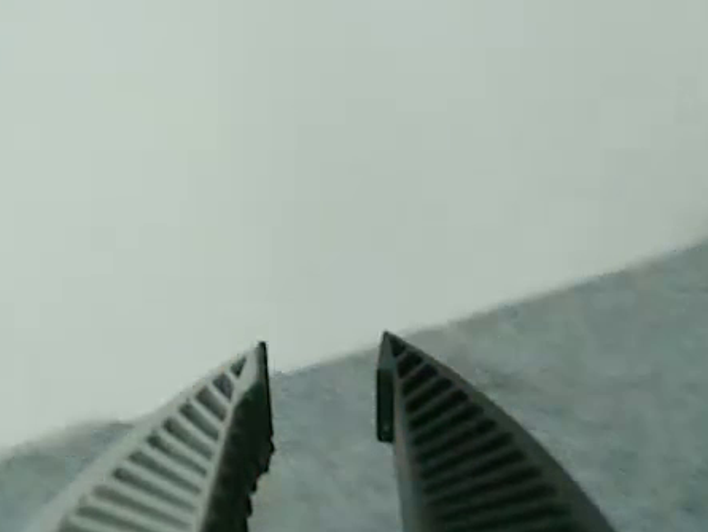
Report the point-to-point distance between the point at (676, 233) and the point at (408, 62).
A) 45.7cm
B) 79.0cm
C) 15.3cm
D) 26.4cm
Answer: D) 26.4cm
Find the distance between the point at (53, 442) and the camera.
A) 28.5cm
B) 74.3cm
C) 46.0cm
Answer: C) 46.0cm
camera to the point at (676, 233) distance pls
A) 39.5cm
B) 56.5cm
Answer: B) 56.5cm
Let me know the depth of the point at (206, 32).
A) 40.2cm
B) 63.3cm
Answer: A) 40.2cm
